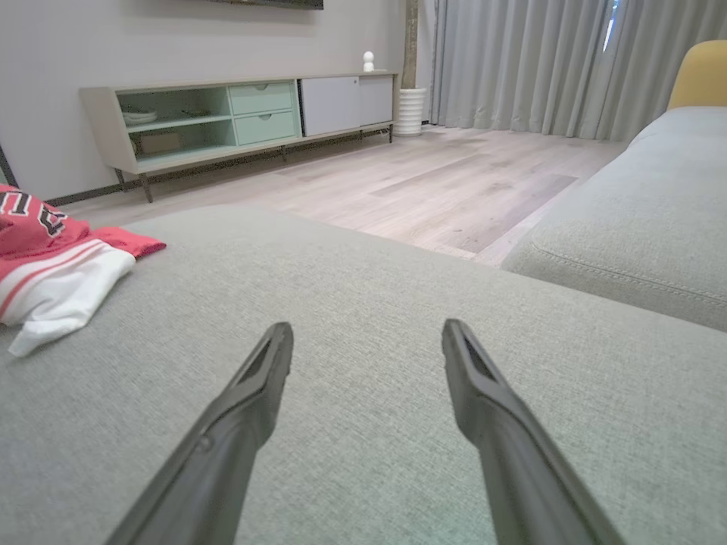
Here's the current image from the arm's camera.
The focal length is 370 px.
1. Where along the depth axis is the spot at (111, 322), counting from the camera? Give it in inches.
about 10.4 inches
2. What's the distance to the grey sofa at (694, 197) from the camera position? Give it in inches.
about 20.9 inches
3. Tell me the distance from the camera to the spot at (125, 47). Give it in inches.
about 72.5 inches
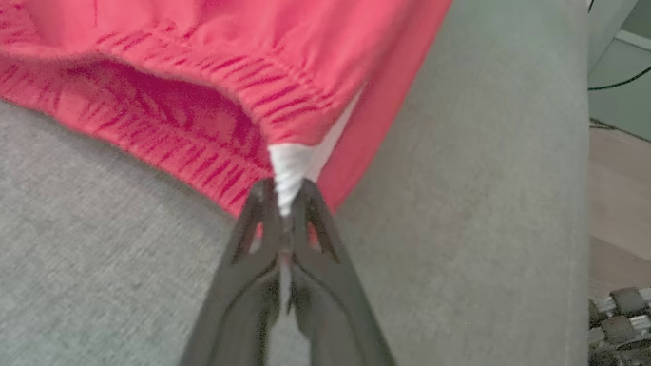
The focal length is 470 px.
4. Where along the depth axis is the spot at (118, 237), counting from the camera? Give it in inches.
about 5.0 inches
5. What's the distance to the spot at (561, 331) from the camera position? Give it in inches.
about 6.1 inches
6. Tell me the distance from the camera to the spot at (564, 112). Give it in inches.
about 9.2 inches
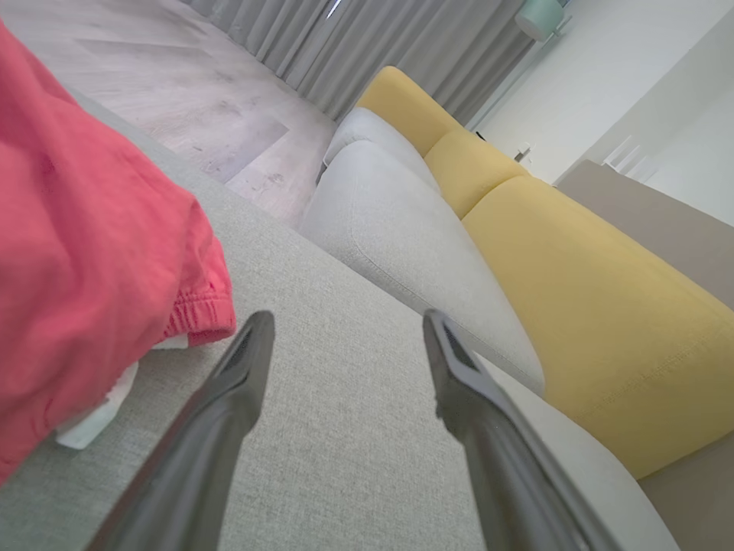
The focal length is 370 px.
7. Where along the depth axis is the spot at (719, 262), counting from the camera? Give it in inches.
about 40.6 inches
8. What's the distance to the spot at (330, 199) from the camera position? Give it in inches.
about 35.0 inches
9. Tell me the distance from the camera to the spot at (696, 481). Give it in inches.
about 31.0 inches
